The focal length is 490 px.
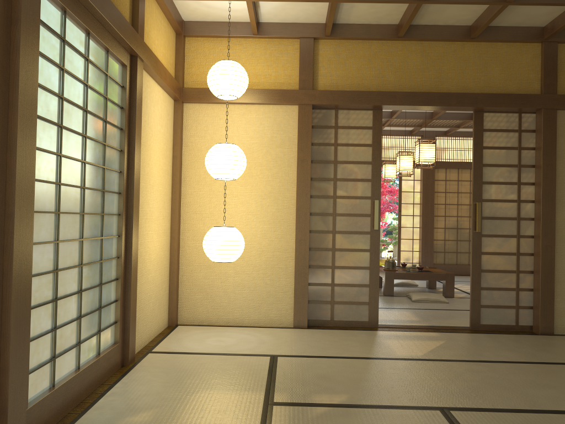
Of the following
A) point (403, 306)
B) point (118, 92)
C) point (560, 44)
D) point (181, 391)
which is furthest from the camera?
point (403, 306)

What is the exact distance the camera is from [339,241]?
5035 millimetres

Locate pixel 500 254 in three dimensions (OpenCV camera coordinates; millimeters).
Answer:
(2230, 437, 5000)

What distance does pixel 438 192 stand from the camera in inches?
402

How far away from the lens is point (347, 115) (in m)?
5.05

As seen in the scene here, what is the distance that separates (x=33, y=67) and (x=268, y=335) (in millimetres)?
3099

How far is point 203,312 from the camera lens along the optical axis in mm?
4914

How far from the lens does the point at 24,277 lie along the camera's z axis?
2.10 meters

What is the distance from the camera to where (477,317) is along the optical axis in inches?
196

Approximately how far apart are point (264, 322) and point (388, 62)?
114 inches

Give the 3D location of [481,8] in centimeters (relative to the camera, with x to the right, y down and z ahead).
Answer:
(182, -186, 445)

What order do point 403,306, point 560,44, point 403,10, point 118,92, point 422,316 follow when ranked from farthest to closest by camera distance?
1. point 403,306
2. point 422,316
3. point 560,44
4. point 403,10
5. point 118,92

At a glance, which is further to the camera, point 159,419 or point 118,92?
point 118,92

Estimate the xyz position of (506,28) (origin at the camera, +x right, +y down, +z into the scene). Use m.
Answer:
(2.22, -1.82, 4.84)

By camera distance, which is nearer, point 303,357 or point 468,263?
point 303,357

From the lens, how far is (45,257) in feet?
7.92

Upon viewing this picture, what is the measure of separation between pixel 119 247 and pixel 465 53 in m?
3.80

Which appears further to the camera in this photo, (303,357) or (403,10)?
(403,10)

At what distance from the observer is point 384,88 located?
194 inches

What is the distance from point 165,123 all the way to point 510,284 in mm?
3775

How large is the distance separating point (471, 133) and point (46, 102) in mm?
9337

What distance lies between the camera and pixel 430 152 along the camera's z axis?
6.39 m

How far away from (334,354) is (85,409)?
1938mm
